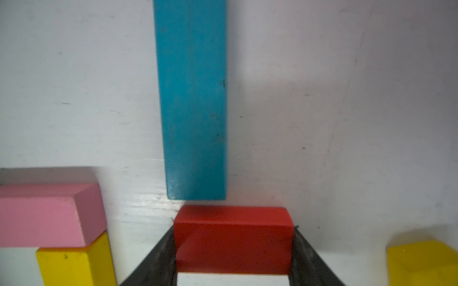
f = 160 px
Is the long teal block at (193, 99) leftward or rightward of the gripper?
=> left
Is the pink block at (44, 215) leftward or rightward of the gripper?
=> left
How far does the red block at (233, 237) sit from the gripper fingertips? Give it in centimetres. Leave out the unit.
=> 2.1
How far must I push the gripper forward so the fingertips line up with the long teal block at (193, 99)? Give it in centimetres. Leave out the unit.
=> 0.6
